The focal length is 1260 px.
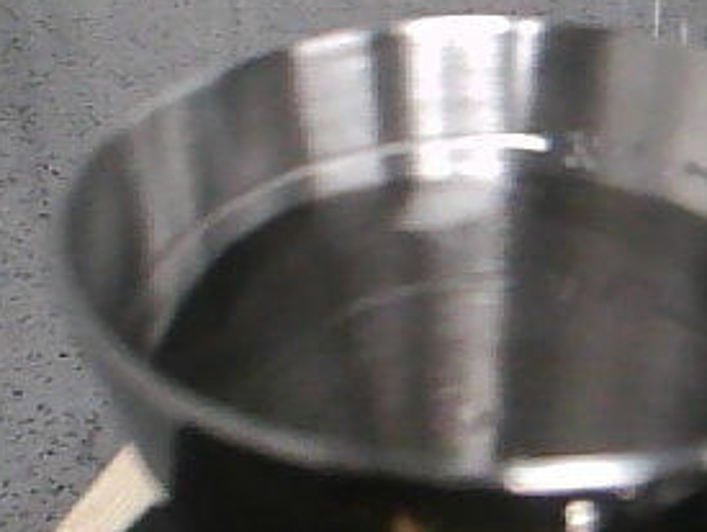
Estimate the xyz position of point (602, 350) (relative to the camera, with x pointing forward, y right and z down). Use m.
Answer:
(0.130, 0.025, 0.009)

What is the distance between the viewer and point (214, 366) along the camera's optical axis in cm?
12.1

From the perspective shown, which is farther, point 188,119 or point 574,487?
point 188,119

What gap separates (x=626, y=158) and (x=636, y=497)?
0.069 meters

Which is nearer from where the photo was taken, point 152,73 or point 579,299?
point 579,299

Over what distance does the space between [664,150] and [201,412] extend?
0.234ft

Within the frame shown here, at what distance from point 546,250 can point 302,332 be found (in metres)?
0.027

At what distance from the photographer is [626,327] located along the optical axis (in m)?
0.130

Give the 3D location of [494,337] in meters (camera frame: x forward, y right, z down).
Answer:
(0.133, 0.015, 0.007)

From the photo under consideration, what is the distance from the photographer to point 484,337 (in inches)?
5.25

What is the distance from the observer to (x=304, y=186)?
0.425 feet

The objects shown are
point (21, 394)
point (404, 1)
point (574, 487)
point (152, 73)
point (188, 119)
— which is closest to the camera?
point (574, 487)

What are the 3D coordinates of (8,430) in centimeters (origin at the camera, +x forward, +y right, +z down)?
(32.6, -8.2, 3.8)

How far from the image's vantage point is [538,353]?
0.434 feet

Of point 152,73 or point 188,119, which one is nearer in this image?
point 188,119

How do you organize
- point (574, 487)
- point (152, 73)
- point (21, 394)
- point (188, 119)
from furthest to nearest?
point (152, 73), point (21, 394), point (188, 119), point (574, 487)

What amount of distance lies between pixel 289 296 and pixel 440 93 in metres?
0.026

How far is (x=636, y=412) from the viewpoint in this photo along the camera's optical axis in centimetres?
12.5

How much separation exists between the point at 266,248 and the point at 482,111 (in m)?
0.027

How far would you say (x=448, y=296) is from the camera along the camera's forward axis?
134 mm

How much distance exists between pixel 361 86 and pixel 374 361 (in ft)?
0.091

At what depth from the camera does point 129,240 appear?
0.111m

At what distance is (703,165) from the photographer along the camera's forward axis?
0.126m
